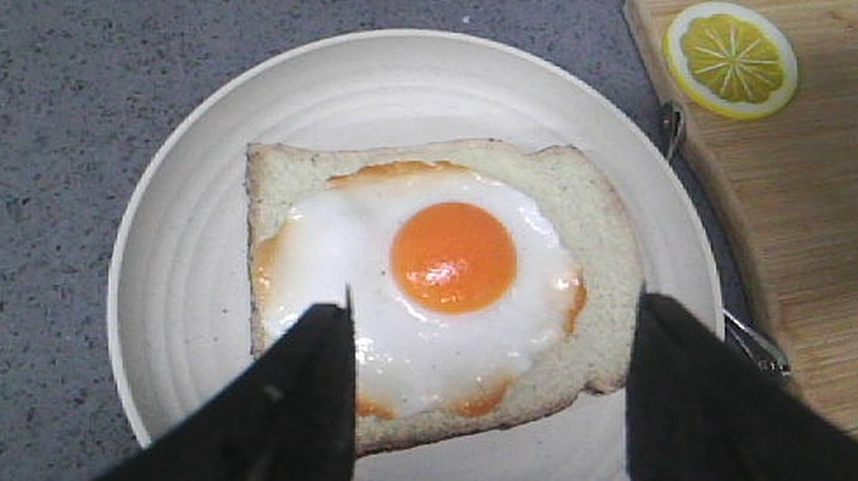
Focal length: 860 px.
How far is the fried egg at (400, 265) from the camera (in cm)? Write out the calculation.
True span ≈ 8.9 cm
Edge pixels: (318, 190), (519, 373)
Apparent span = √((519 − 318)² + (373 − 190)²) = 272 px
Depth = focal length × true span / apparent span = 860 × 8.9 / 272 = 28.1 cm
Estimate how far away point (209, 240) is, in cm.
29.2
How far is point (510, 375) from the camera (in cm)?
27.2
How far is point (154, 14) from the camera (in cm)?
33.9
